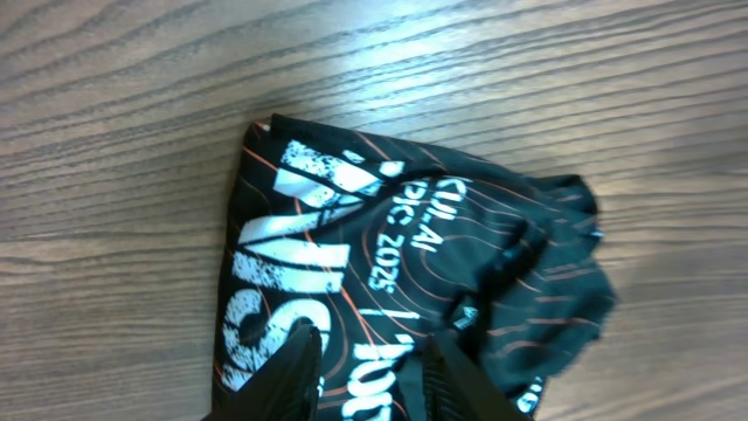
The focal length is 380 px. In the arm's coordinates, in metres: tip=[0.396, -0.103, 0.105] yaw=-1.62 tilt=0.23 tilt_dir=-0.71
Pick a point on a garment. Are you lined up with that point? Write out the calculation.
Garment: at (399, 241)
Spot straight below the gripper: (346, 233)
Error right in the picture ≈ 0.025 m
Error up in the picture ≈ -0.006 m
Picture right, in the arm's axes = (cos(yaw), sin(yaw)) = (cos(-1.62), sin(-1.62)) = (-0.049, -0.999)
Picture up, in the arm's axes = (-sin(yaw), cos(yaw)) = (0.999, -0.049)
Move = error right × picture right + error up × picture up = 0.025 × (-0.049, -0.999) + (-0.006) × (0.999, -0.049) = (-0.007, -0.025) m
New position = tip + move = (0.396, -0.103) + (-0.007, -0.025) = (0.389, -0.128) m
Length of the move = √((-0.007)² + (-0.025)²) = 0.026 m
Lined up (within 0.02 m)? 0.026 ≥ 0.02, so no
